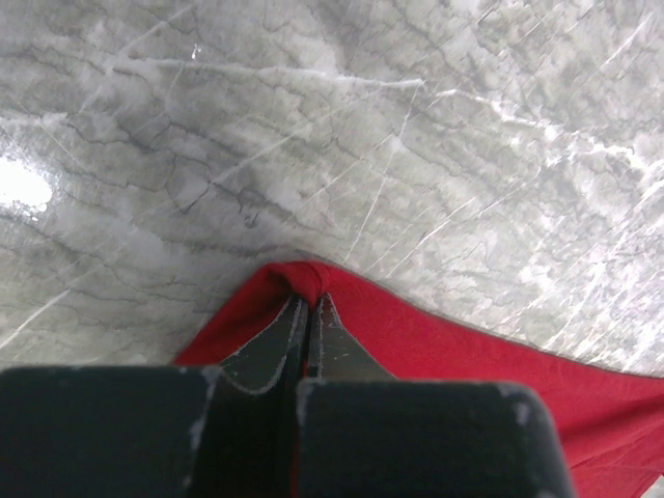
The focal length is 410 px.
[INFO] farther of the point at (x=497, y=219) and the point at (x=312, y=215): the point at (x=497, y=219)
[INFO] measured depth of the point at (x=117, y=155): 109mm
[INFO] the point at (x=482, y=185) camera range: 168mm
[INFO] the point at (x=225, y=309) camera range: 142mm
